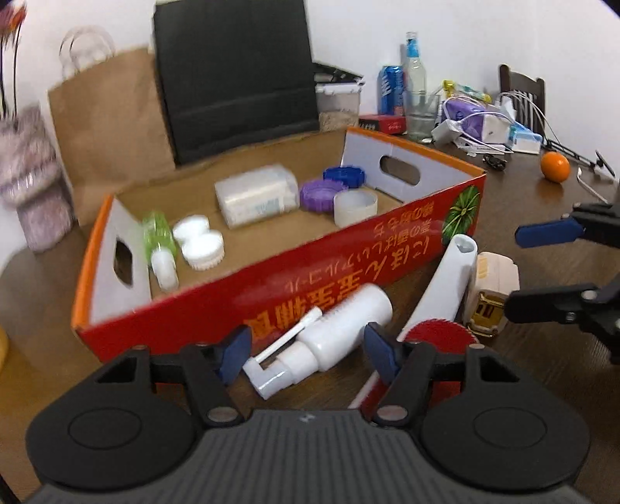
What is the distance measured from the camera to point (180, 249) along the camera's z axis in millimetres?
275

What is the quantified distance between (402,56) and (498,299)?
71.1 cm

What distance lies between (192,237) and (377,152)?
24.0 centimetres

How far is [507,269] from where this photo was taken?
16.4 cm

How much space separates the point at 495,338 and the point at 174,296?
0.203 metres

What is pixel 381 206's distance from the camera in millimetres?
323

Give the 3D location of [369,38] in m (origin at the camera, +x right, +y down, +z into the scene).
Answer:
(0.142, -0.522, 0.529)

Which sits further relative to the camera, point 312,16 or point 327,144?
point 312,16

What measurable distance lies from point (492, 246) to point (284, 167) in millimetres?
265

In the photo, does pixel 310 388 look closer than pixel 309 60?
Yes

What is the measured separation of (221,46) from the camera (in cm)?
33.9

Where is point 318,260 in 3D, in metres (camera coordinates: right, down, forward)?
(0.005, 0.001, 0.168)

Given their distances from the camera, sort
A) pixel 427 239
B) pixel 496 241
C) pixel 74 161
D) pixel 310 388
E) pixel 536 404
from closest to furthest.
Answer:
pixel 536 404
pixel 310 388
pixel 427 239
pixel 496 241
pixel 74 161

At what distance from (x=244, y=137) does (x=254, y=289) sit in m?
0.363

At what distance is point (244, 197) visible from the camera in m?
0.292

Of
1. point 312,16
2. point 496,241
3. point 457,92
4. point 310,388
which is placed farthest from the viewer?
point 457,92

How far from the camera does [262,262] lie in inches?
5.80

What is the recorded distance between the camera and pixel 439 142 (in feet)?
1.745

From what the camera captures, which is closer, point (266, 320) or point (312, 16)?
point (266, 320)

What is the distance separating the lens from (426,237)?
0.215 metres

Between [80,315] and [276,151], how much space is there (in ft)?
0.971

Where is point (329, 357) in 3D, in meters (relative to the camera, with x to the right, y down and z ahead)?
(0.011, 0.053, 0.150)

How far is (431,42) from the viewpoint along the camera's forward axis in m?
0.590
